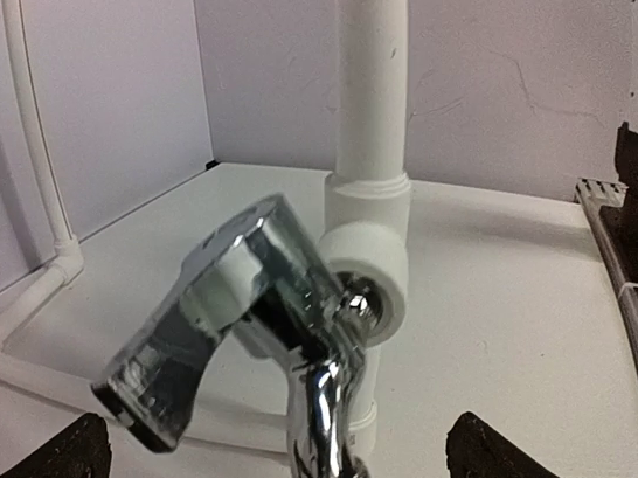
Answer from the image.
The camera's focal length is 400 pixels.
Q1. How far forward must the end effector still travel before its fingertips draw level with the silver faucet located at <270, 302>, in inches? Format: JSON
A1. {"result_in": 0.4}

